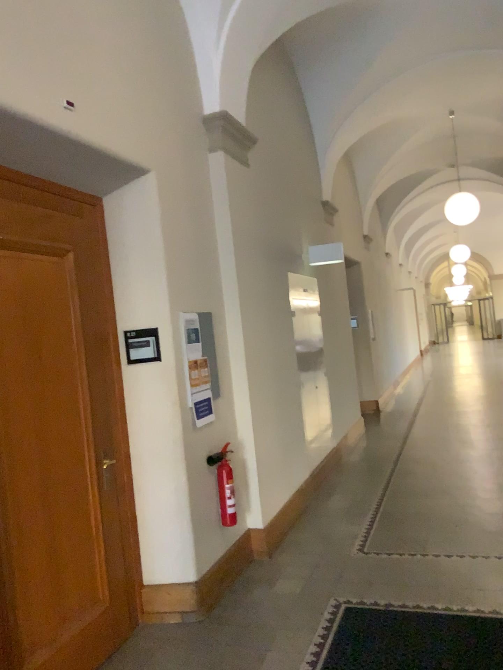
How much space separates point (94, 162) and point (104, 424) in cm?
144

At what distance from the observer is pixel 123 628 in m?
3.11

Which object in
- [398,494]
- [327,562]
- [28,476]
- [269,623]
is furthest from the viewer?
[398,494]

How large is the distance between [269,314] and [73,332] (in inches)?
82.5

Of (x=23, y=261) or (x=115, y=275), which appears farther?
(x=115, y=275)

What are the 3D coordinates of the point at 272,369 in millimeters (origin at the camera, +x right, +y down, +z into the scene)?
(185, 347, 4637)

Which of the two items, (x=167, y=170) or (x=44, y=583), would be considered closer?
(x=44, y=583)

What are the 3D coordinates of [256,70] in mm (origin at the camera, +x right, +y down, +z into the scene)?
(57, -2291, 4926)

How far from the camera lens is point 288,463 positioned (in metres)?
4.73

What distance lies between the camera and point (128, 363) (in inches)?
131

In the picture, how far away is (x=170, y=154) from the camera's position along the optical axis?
139 inches

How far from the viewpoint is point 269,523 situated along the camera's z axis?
4.20 metres

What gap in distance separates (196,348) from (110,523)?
1.15 m

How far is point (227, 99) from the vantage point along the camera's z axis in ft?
13.8

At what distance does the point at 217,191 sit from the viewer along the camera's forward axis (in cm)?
405

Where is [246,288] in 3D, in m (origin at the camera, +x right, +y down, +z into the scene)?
(-0.03, -0.31, 4.32)

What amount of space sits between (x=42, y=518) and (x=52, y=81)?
201cm

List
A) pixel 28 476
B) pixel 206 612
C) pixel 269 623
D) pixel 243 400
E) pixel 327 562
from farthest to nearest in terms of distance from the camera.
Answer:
pixel 243 400 → pixel 327 562 → pixel 206 612 → pixel 269 623 → pixel 28 476

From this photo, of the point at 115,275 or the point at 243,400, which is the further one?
the point at 243,400

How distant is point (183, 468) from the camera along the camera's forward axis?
3.31 meters

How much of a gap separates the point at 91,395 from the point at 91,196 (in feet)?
3.79

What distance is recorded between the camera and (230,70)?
4.23 m

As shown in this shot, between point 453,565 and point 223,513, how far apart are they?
1527 millimetres
